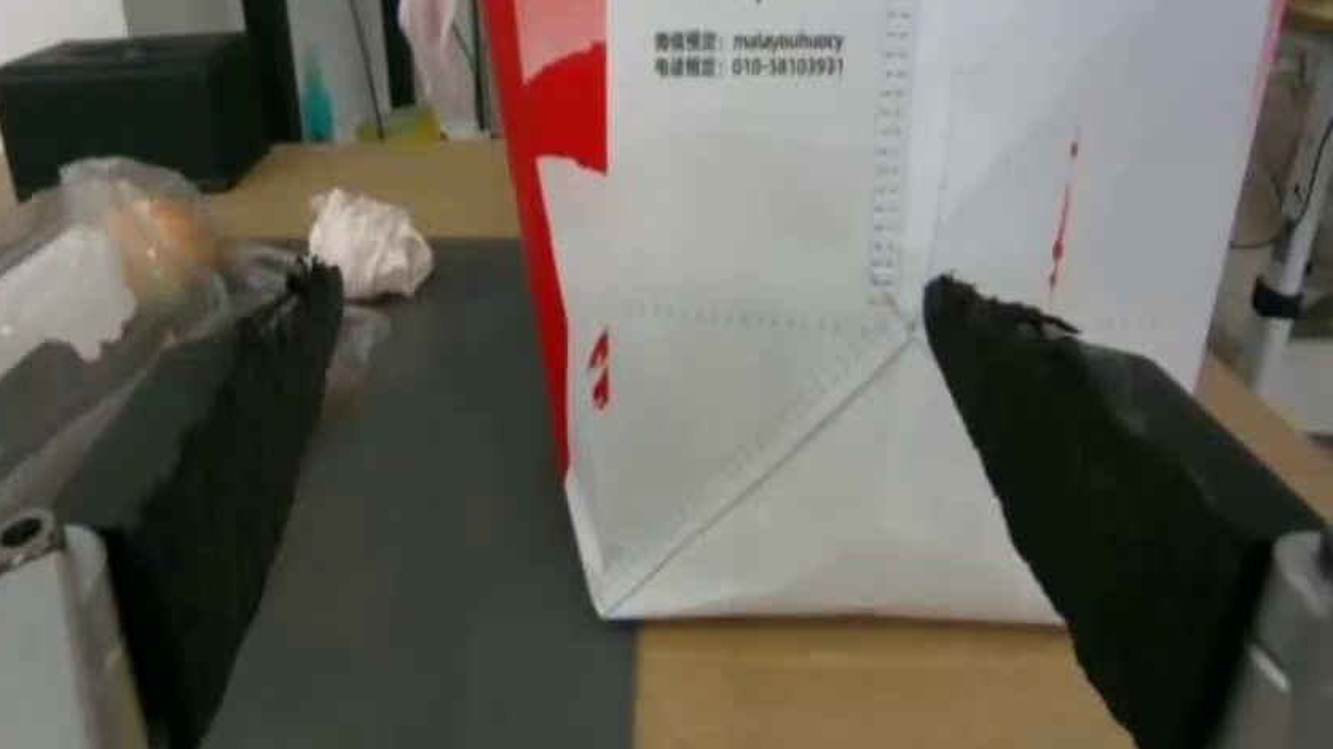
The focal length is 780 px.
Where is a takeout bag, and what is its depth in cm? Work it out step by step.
Location: (919, 177)
Edge pixels: (515, 177), (1242, 177)
Span in pixels = 1242 − 515 = 727 px
Physical span ≈ 24.8 cm
Distance = focal length × physical span ÷ span in pixels = 780 × 24.8 ÷ 727 = 26.6 cm
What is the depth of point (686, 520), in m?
0.29
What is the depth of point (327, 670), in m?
0.30
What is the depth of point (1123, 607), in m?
0.09
